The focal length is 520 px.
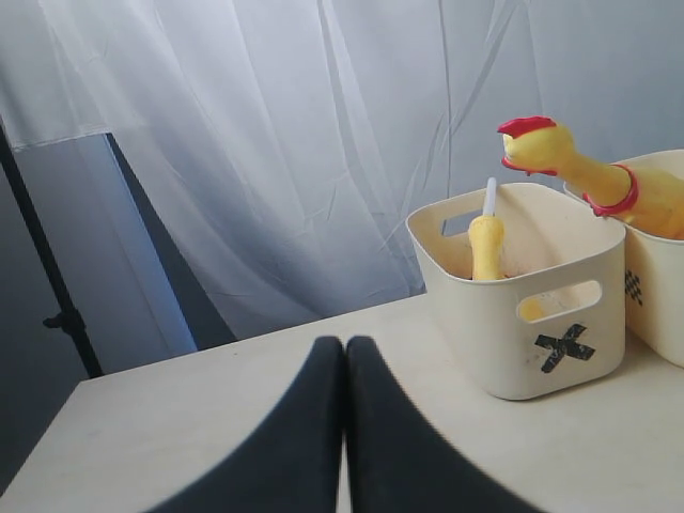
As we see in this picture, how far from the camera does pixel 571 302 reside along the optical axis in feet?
2.044

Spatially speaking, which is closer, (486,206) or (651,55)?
(486,206)

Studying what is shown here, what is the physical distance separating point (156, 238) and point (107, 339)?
0.972 ft

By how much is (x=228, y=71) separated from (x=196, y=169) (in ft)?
0.600

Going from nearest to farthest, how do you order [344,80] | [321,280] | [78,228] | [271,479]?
[271,479] → [344,80] → [321,280] → [78,228]

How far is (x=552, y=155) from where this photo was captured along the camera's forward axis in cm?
46.0

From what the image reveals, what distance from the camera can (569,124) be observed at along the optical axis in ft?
2.759

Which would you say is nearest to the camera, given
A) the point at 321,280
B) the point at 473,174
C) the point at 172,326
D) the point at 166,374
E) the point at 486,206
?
the point at 486,206

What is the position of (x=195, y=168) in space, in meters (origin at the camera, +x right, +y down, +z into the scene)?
(-0.247, -0.108, 0.895)

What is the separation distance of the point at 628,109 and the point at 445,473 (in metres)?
0.910

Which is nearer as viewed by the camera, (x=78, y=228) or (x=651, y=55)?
(x=651, y=55)

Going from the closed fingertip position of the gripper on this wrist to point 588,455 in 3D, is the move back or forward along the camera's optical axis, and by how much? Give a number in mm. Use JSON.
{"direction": "forward", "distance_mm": 334}

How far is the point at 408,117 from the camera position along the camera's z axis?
82.4 centimetres

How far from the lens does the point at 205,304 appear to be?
106.5cm

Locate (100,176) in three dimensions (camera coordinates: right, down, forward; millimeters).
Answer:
(-438, -101, 968)

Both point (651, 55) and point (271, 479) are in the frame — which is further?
point (651, 55)

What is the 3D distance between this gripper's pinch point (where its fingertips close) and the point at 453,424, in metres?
0.447

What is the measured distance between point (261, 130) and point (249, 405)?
0.423 m

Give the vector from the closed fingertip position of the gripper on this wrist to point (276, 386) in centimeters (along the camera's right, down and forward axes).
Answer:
(-8.1, 15.9, 53.2)

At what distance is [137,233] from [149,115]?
0.269 m

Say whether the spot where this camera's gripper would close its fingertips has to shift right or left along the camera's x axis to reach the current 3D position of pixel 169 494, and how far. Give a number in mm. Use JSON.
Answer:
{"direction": "left", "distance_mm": 172}

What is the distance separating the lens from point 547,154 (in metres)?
0.458

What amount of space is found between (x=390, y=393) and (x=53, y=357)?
3.581 feet

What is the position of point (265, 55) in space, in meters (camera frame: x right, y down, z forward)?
(-0.112, -0.264, 0.787)

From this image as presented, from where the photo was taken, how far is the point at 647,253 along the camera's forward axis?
49.2cm

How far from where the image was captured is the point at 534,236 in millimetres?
689

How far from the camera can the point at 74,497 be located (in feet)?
1.825
